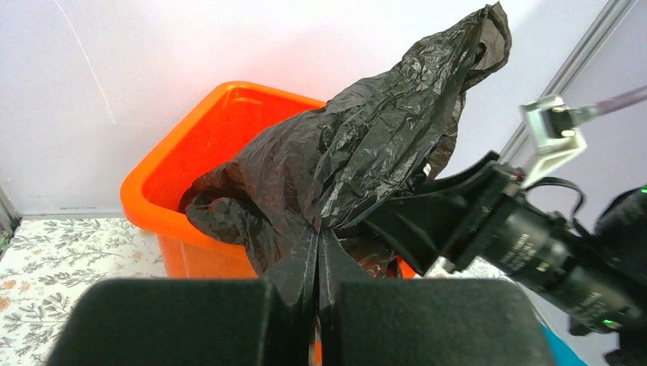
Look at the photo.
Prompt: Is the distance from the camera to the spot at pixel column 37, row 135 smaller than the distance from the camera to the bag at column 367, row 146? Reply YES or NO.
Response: NO

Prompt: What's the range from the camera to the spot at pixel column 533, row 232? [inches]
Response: 9.6

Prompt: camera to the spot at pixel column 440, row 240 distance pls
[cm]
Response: 25.4

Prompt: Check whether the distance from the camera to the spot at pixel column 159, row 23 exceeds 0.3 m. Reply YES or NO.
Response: YES

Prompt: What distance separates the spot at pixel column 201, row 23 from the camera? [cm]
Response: 52.1

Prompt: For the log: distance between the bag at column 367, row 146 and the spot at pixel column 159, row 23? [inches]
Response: 20.1

